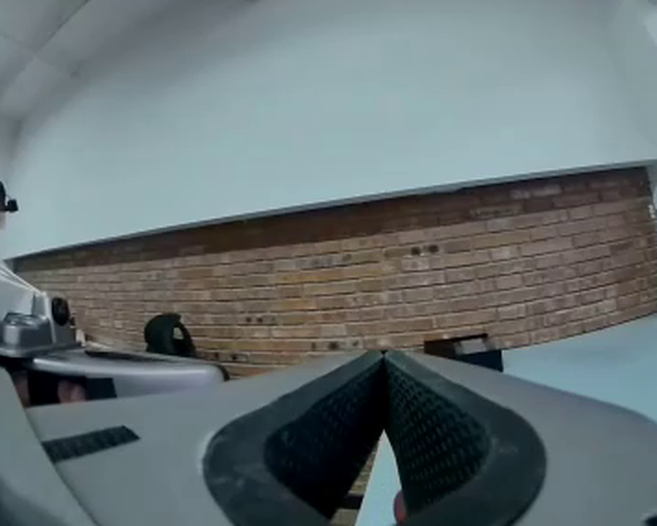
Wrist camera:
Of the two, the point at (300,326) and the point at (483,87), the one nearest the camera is the point at (483,87).
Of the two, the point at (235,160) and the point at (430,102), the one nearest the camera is the point at (430,102).
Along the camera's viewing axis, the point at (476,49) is 85cm out.
